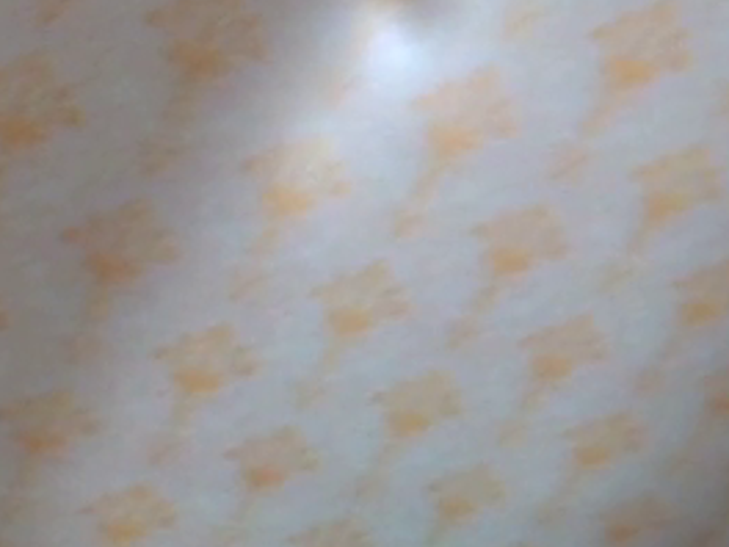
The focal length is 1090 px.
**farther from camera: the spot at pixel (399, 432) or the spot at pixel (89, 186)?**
I think the spot at pixel (399, 432).

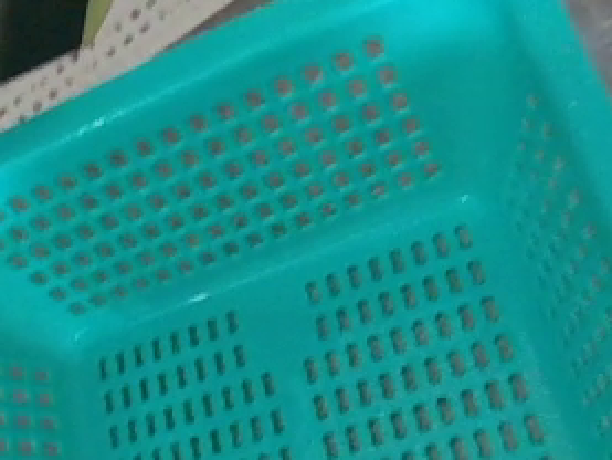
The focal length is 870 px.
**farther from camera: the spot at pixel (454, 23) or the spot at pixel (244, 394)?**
I think the spot at pixel (244, 394).

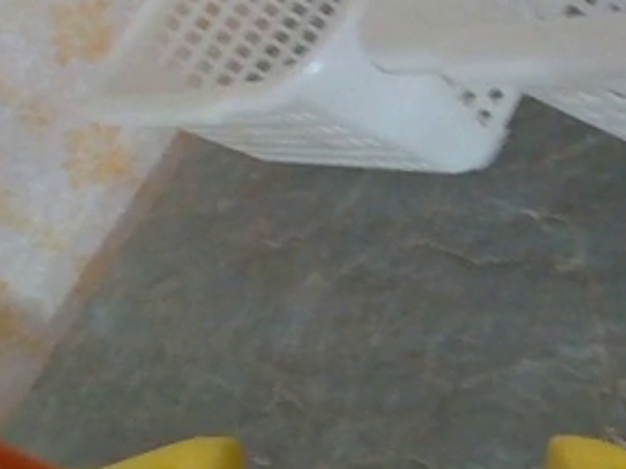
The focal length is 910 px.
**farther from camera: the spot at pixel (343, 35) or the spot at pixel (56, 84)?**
I think the spot at pixel (56, 84).

